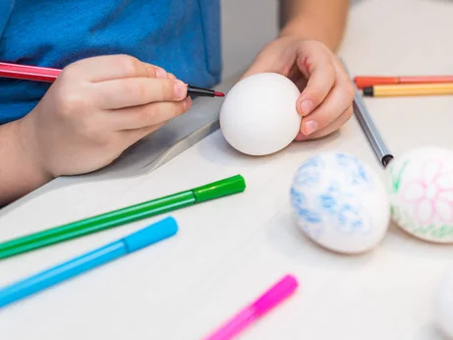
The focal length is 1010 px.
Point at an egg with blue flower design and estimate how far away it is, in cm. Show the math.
Position in the image: (340, 202)
Edge pixels: (304, 162), (377, 244)
Size in pixels = sqrt((377 - 304)**2 + (244 - 162)**2) = 110 px
Physical size ~ 5.1 cm
Depth = focal length * physical size / size in pixels = 1010 * 5.1 / 110 = 46.8 cm
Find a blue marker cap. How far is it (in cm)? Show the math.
Position in the image: (150, 234)
Edge pixels: (126, 246), (176, 223)
Size in pixels = sqrt((176 - 126)**2 + (246 - 223)**2) = 55 px
Physical size ~ 2.7 cm
Depth = focal length * physical size / size in pixels = 1010 * 2.7 / 55 = 49.6 cm
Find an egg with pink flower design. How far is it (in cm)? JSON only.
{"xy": [440, 196], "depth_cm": 47.2}
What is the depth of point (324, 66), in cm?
57.6
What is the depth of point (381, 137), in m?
0.576
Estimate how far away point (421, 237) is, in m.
0.487
